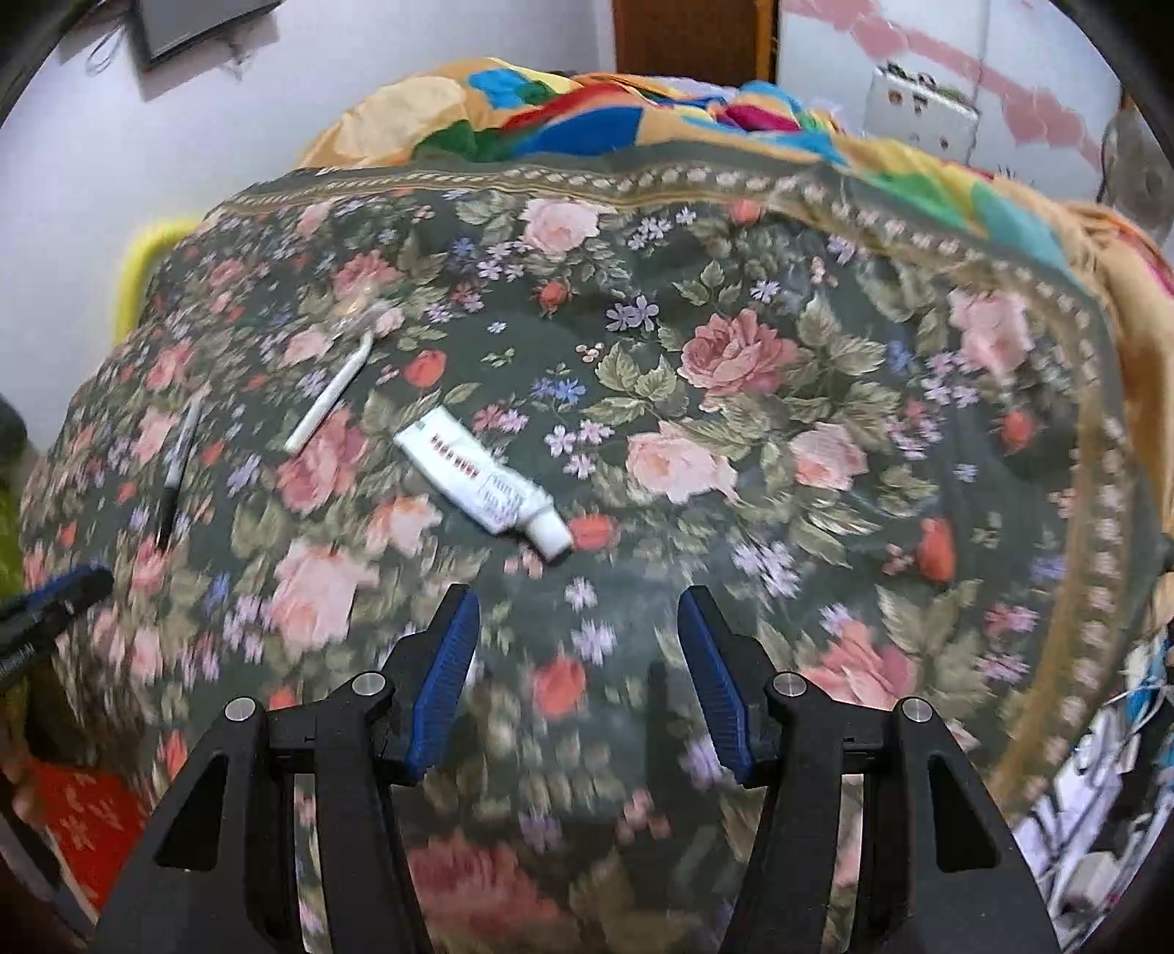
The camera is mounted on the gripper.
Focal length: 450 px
Query: In standard image coordinates, where y grows downward, which of the wrapper or the white tube has the larger y value?
Result: the white tube
Query: Where, right or left, would the wrapper be in a top-bottom flipped copy of the picture?
Result: left
